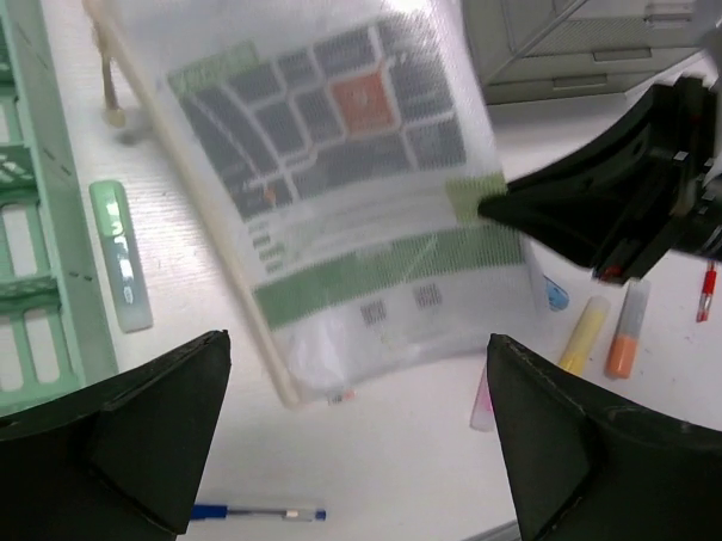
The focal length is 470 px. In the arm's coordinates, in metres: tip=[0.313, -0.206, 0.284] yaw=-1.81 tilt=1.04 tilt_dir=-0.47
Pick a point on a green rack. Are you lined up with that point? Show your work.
Green rack: at (38, 176)
Going straight down, the gripper lands at: (255, 343)
Gap right in the image ≈ -0.143 m
Gap up in the image ≈ 0.100 m
Image right, in the arm's axes = (cos(yaw), sin(yaw)) = (cos(-1.81), sin(-1.81)) = (-0.237, -0.972)
Image up, in the arm's axes = (-sin(yaw), cos(yaw)) = (0.972, -0.237)
Move = gap right × image right + gap up × image up = -0.143 × (-0.237, -0.972) + 0.100 × (0.972, -0.237) = (0.131, 0.115) m
New position = tip + move = (0.313, -0.206) + (0.131, 0.115) = (0.444, -0.091) m
Distance to move = √(0.131² + 0.115²) = 0.174 m
Lined up (within 0.02 m)? 0.174 ≥ 0.02, so no
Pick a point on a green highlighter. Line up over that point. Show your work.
Green highlighter: at (108, 194)
Going straight down, the gripper lands at: (255, 343)
Gap right in the image ≈ -0.117 m
Gap up in the image ≈ 0.113 m
Image right, in the arm's axes = (cos(yaw), sin(yaw)) = (cos(-1.81), sin(-1.81)) = (-0.237, -0.972)
Image up, in the arm's axes = (-sin(yaw), cos(yaw)) = (0.972, -0.237)
Move = gap right × image right + gap up × image up = -0.117 × (-0.237, -0.972) + 0.113 × (0.972, -0.237) = (0.138, 0.087) m
New position = tip + move = (0.313, -0.206) + (0.138, 0.087) = (0.451, -0.119) m
Distance to move = √(0.138² + 0.087²) = 0.163 m
Lined up before moving (within 0.02 m)? 0.163 ≥ 0.02, so no
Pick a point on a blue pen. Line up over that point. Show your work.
Blue pen: at (203, 512)
Going straight down, the gripper lands at: (255, 343)
Gap right in the image ≈ -0.037 m
Gap up in the image ≈ -0.136 m
Image right, in the arm's axes = (cos(yaw), sin(yaw)) = (cos(-1.81), sin(-1.81)) = (-0.237, -0.972)
Image up, in the arm's axes = (-sin(yaw), cos(yaw)) = (0.972, -0.237)
Move = gap right × image right + gap up × image up = -0.037 × (-0.237, -0.972) + (-0.136) × (0.972, -0.237) = (-0.123, 0.068) m
New position = tip + move = (0.313, -0.206) + (-0.123, 0.068) = (0.190, -0.138) m
Distance to move = √((-0.123)² + 0.068²) = 0.141 m
Lined up before moving (within 0.02 m)? 0.141 ≥ 0.02, so no
